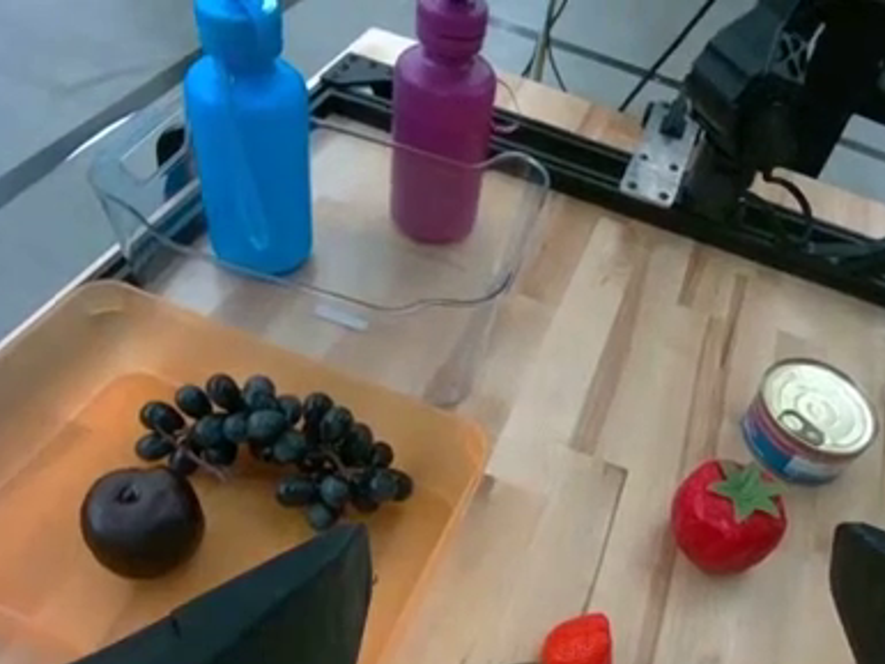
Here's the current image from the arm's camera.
If the box drawn around the strawberry near (729,524) is expanded until it covers the dark round fruit near (143,520) too, which vertical edge of the box stays where it was, the left or right one? Right
Compared with panning left, does panning the camera right carry less or more chance of the strawberry near (729,524) blocking the middle of the view? More
